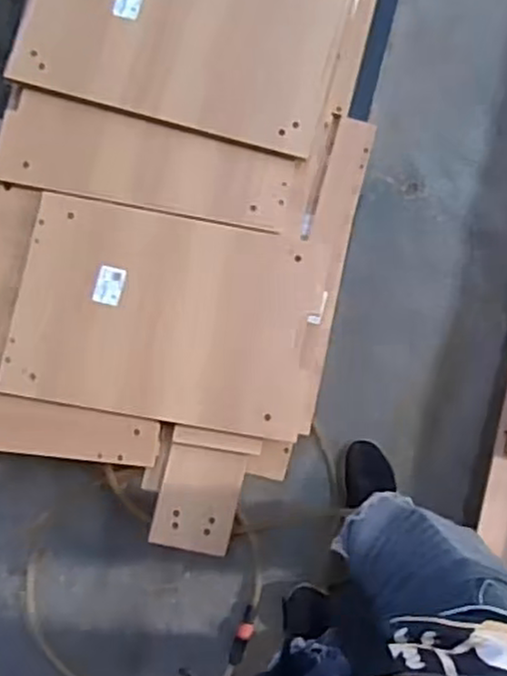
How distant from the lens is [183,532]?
1149mm

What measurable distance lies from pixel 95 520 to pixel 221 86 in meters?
0.780

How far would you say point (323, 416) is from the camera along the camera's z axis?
4.290 ft

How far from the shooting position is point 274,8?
4.011ft

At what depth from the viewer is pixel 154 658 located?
1.306 metres

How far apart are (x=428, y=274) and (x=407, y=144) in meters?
0.271

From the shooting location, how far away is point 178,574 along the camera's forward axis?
51.73 inches

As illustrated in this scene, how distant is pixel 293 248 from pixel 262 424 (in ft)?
0.946

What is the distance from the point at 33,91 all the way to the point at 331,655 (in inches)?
40.64

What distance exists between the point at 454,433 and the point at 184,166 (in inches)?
26.83

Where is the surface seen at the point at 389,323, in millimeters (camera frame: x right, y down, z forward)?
(266, -25, 1338)

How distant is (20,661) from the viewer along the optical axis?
1364 mm

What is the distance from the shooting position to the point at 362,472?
1294mm

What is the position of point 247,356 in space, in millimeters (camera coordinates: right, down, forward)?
(-1, 32, 1163)

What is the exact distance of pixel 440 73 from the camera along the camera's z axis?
1.415 metres

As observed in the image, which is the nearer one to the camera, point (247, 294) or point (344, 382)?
point (247, 294)

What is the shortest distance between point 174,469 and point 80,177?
0.491 m

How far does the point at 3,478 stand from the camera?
1.338 m

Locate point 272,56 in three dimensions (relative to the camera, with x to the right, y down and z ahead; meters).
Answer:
(0.041, -0.465, 1.220)
